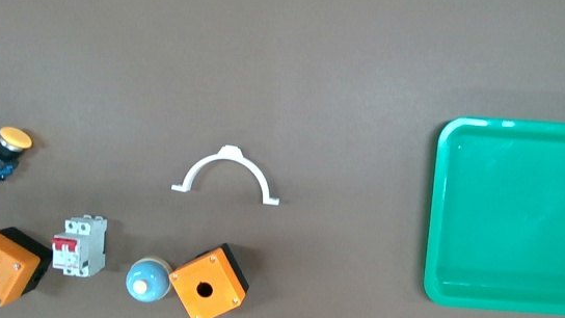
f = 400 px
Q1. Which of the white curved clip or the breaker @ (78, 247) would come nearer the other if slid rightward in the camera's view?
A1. the breaker

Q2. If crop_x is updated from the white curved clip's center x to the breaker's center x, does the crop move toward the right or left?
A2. left

